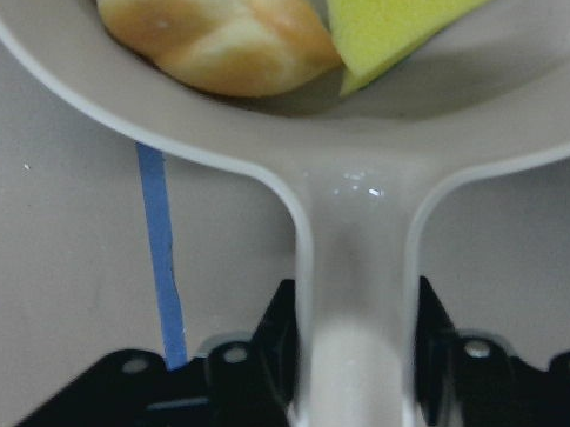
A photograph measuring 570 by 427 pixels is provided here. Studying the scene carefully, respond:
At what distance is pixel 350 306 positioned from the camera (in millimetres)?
132

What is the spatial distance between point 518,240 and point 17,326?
21.4cm

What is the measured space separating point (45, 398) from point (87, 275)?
0.205 feet

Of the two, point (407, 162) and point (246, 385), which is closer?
point (246, 385)

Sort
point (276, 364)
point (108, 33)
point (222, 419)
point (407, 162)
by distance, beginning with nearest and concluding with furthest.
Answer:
point (222, 419), point (276, 364), point (407, 162), point (108, 33)

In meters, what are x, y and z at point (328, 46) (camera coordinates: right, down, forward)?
(0.012, -0.047, 0.152)

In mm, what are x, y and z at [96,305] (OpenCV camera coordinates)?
(-79, 39, 235)

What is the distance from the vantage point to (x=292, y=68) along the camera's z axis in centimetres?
15.0

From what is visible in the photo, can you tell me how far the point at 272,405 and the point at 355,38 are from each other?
109 mm

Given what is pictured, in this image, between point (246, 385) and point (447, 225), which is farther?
point (447, 225)

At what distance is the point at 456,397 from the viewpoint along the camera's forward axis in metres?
0.091

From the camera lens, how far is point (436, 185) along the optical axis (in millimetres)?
129

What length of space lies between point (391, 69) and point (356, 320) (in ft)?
0.288

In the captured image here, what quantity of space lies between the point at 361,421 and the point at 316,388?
1.3 cm

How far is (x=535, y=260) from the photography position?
21.8 cm

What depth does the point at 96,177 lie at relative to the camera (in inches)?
8.71

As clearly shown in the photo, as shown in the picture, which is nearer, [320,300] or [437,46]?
[320,300]

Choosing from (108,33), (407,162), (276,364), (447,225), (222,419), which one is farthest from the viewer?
(447,225)

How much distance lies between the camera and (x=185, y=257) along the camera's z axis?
22.8 centimetres

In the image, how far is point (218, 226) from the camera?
0.224 meters

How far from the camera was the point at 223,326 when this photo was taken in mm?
235

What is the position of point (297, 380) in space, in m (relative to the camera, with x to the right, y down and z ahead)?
(0.003, 0.040, 0.132)

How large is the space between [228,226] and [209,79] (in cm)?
8.4
